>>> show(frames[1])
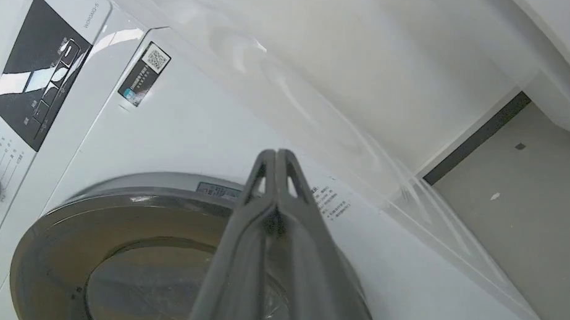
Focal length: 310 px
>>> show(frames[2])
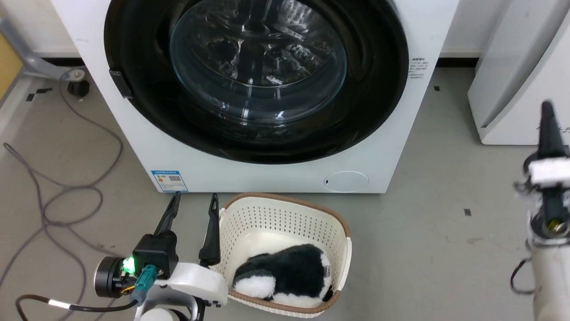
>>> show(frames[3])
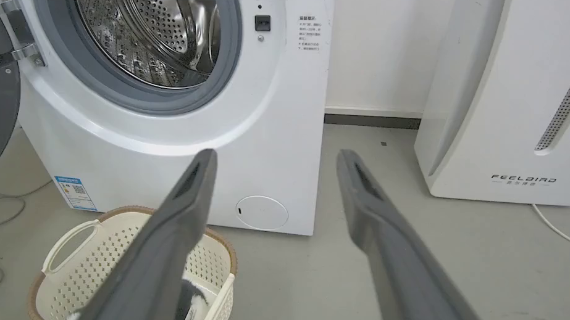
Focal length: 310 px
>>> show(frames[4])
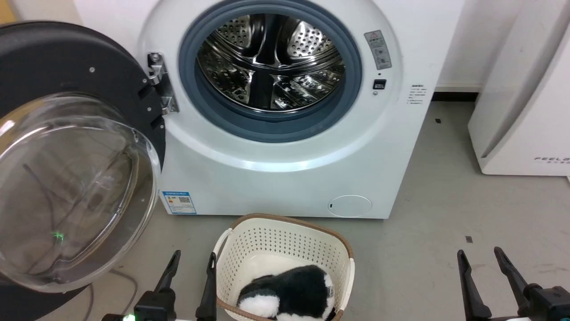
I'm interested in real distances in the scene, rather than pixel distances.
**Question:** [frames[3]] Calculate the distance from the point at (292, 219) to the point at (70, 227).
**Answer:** 0.554 meters

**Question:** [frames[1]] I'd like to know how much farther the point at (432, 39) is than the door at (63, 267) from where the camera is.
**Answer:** 0.358 meters

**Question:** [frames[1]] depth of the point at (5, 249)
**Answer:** 0.420 meters

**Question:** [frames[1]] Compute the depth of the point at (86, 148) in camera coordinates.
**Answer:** 0.333 meters

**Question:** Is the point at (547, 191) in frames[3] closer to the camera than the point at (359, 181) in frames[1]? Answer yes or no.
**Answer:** no

